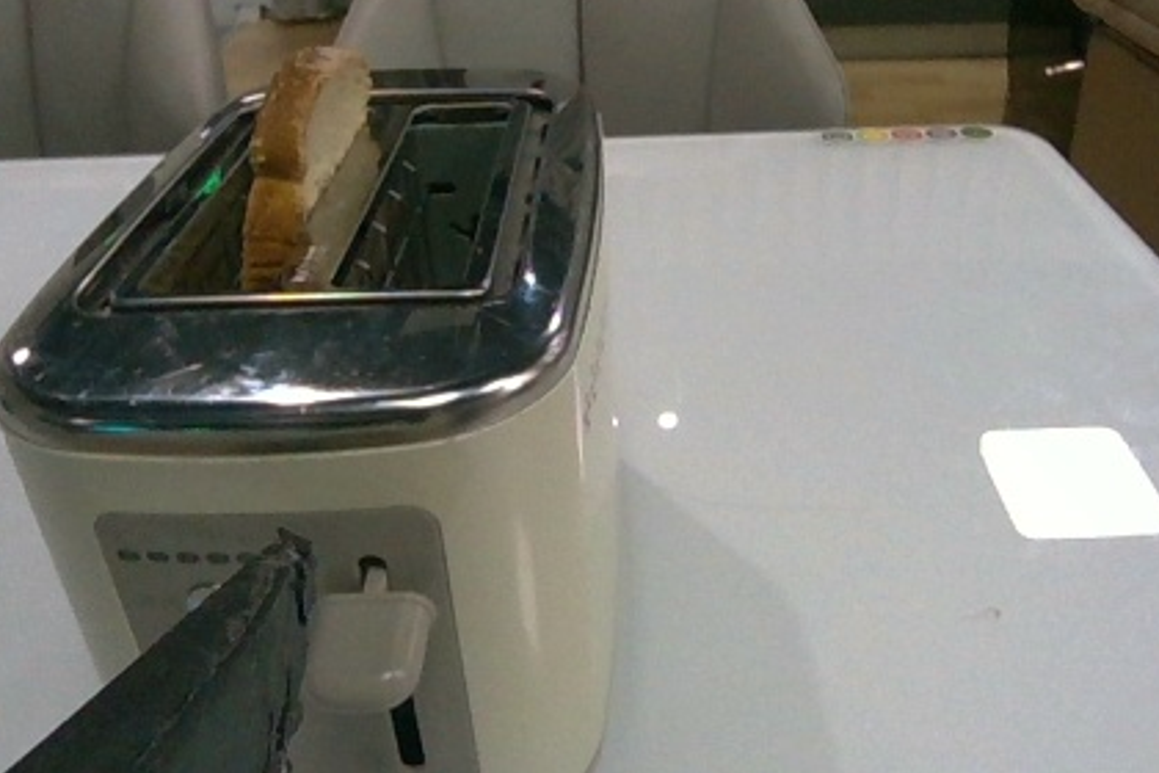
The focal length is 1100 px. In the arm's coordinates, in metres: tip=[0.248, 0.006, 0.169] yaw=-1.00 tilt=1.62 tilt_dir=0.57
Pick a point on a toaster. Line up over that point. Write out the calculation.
Toaster: pixel (407, 415)
Spot straight below the gripper: below the picture
Gap right in the picture ≈ -0.061 m
Gap up in the picture ≈ 0.129 m
Picture right, in the arm's axes = (cos(yaw), sin(yaw)) = (cos(-1.00), sin(-1.00)) = (0.540, -0.841)
Picture up, in the arm's axes = (-sin(yaw), cos(yaw)) = (0.841, 0.540)
Move = gap right · picture right + gap up · picture up = -0.061 · (0.540, -0.841) + 0.129 · (0.841, 0.540) = (0.076, 0.121) m
New position = tip + move = (0.248, 0.006) + (0.076, 0.121) = (0.324, 0.127) m
Length of the move = √(0.076² + 0.121²) = 0.143 m
Lined up already (within 0.02 m)? 0.143 ≥ 0.02, so no
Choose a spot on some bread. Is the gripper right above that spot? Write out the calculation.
Bread: pixel (307, 136)
Spot straight below the gripper: below the picture
Gap right in the picture ≈ -0.106 m
Gap up in the picture ≈ 0.235 m
Picture right, in the arm's axes = (cos(yaw), sin(yaw)) = (cos(-1.00), sin(-1.00)) = (0.540, -0.841)
Picture up, in the arm's axes = (-sin(yaw), cos(yaw)) = (0.841, 0.540)
Move = gap right · picture right + gap up · picture up = -0.106 · (0.540, -0.841) + 0.235 · (0.841, 0.540) = (0.140, 0.216) m
New position = tip + move = (0.248, 0.006) + (0.140, 0.216) = (0.388, 0.222) m
Length of the move = √(0.140² + 0.216²) = 0.257 m
Lined up (within 0.02 m)? 0.257 ≥ 0.02, so no
